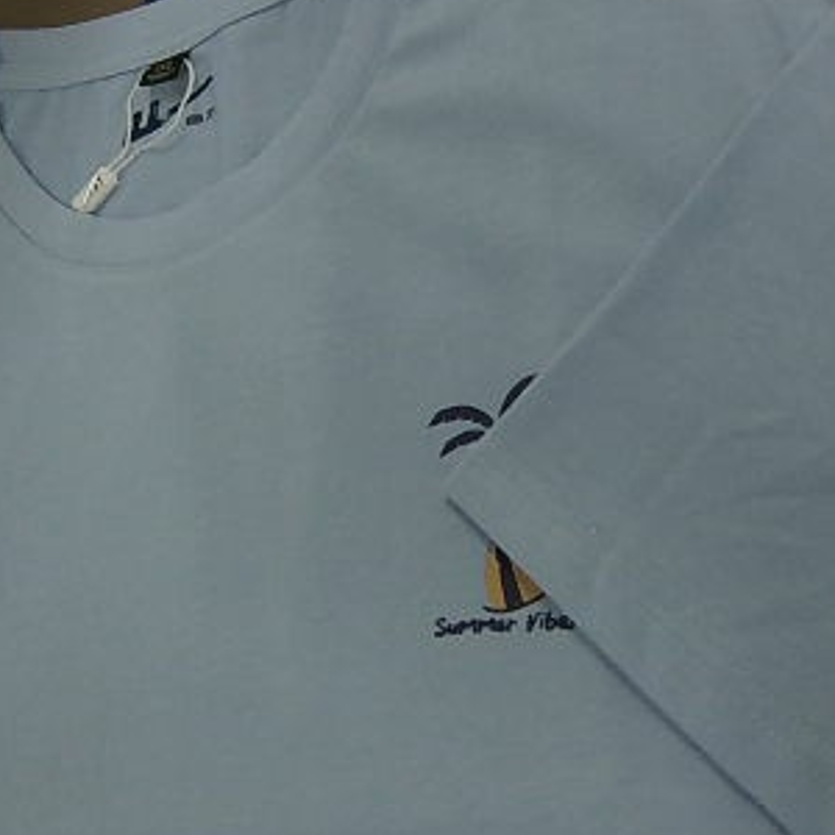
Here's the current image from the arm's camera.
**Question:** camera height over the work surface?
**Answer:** 323 mm

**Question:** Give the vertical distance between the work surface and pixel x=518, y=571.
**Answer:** 0 mm

